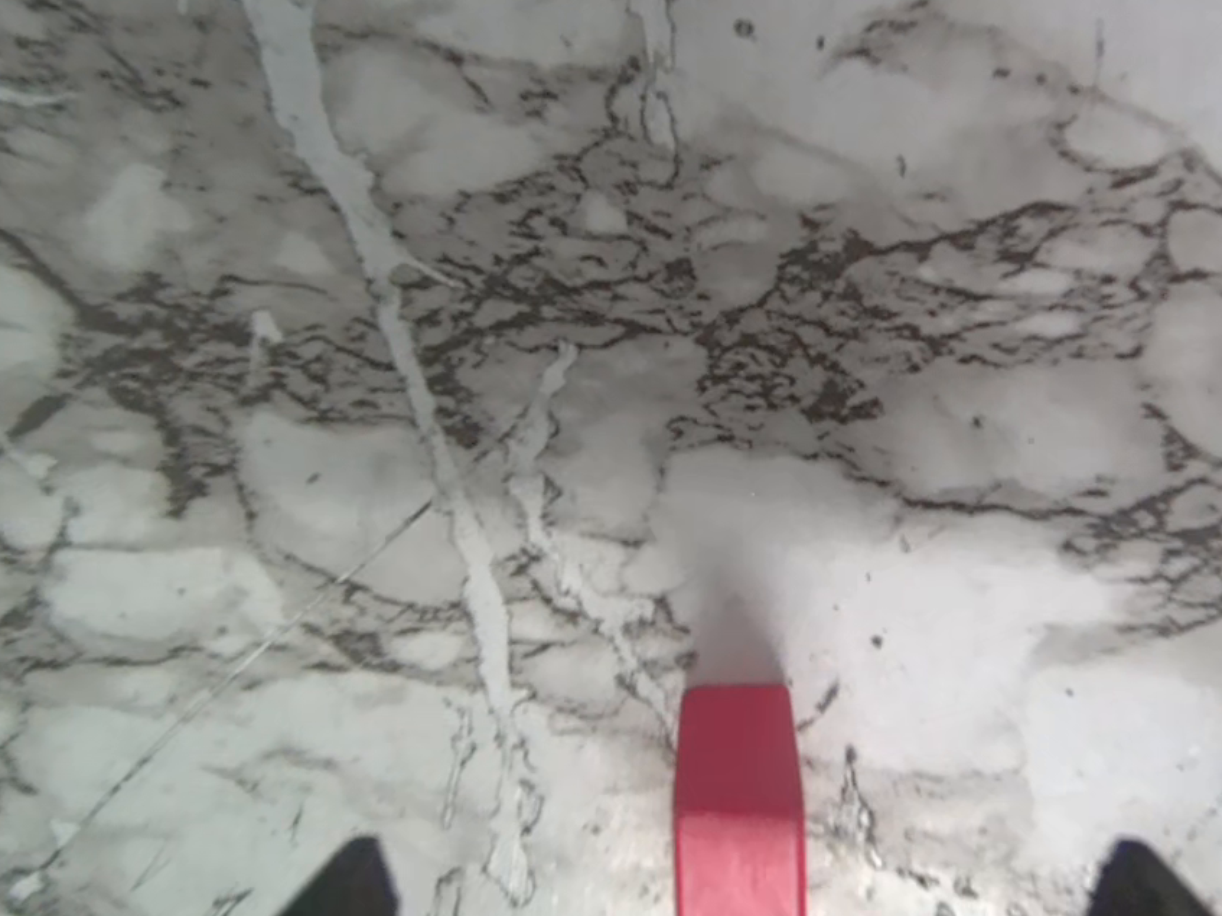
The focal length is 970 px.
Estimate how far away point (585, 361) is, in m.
0.132
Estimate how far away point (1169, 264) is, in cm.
13.0
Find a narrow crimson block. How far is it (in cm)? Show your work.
Pixel: (742, 873)
Endpoints: (677, 878), (804, 874)
Size in the image = √((804 − 677)² + (878 − 874)²) = 127 px
Physical size ≈ 1.4 cm
Depth = focal length × physical size ÷ size in the image = 970 × 1.4 ÷ 127 = 10.7 cm
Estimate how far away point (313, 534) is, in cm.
13.6
